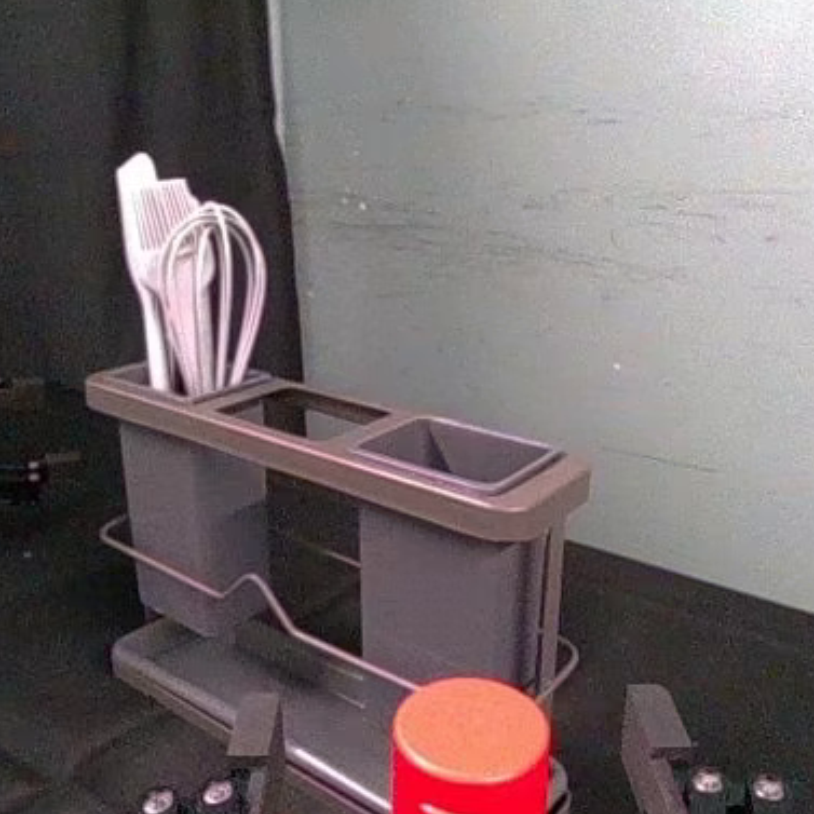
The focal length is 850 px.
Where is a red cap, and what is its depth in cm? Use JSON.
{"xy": [471, 737], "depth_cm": 15.1}
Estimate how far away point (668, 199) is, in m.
0.771
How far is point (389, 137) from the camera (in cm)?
93.0
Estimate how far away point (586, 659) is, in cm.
45.7
